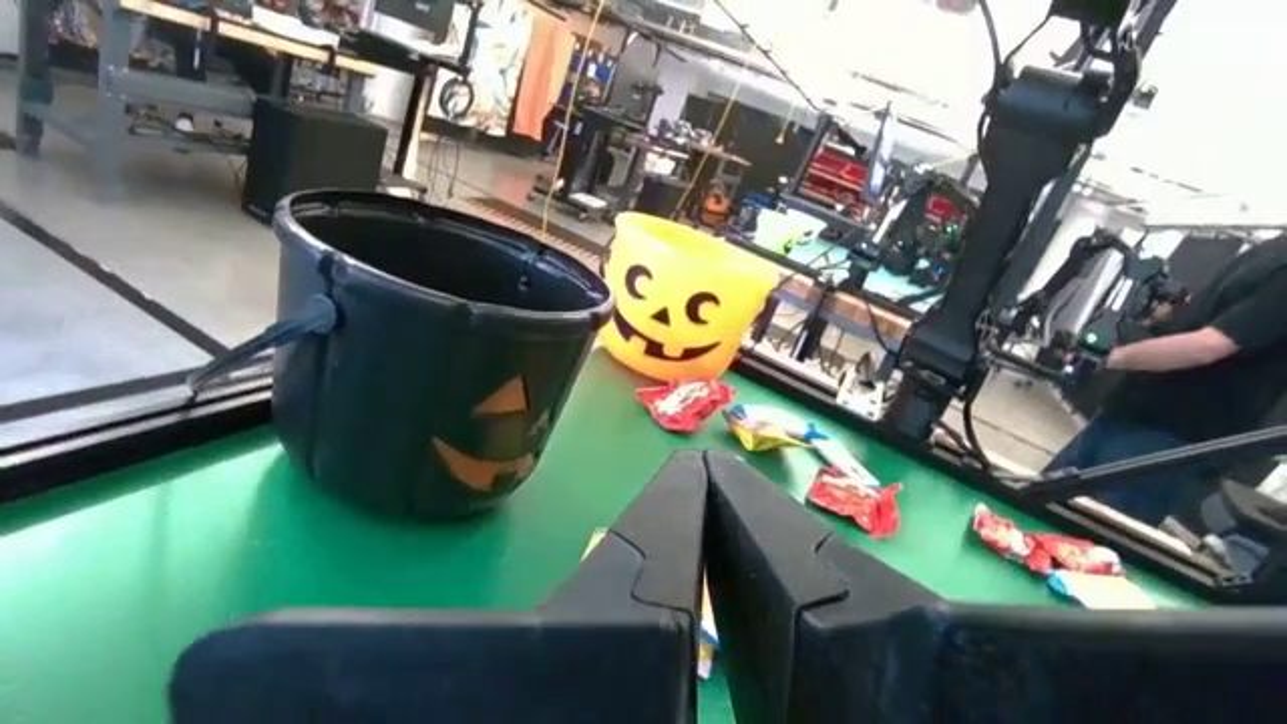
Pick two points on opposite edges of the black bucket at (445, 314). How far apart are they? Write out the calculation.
Real span ≈ 14.4 cm
Edges: (278, 288), (553, 425)
Span in pixels = √((553 − 278)² + (425 − 288)²) = 307 px
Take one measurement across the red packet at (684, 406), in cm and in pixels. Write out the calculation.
Real span ≈ 7.1 cm
Edges: (647, 409), (725, 404)
Span in pixels = √((725 − 647)² + (409 − 404)²) = 78 px
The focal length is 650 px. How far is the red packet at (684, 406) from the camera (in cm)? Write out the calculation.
Distance from the camera = focal length × real span / span in pixels = 650 × 7.1 / 78 = 59.2 cm
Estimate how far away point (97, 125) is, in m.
2.847
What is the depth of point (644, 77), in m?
4.611
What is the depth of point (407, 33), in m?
3.566
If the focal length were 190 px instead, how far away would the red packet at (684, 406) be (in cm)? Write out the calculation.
Distance from the camera = focal length × real span / span in pixels = 190 × 7.1 / 78 = 17.3 cm
